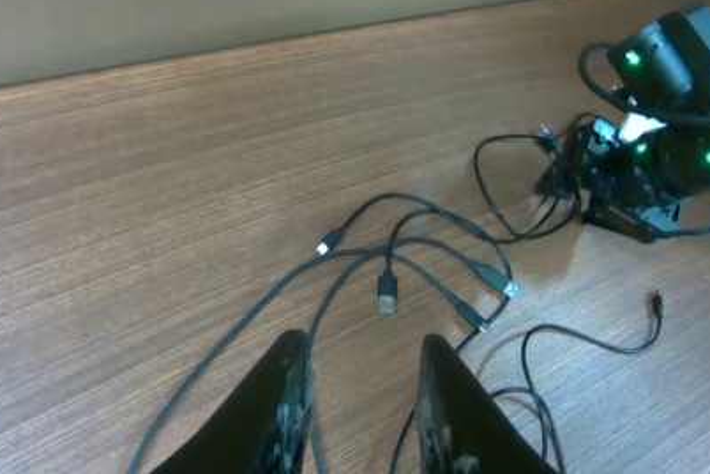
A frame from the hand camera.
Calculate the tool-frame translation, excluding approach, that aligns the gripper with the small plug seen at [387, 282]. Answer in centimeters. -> Right by 1.4 centimeters; down by 22.1 centimeters
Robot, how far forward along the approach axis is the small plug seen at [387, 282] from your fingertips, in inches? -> Approximately 11.8 inches
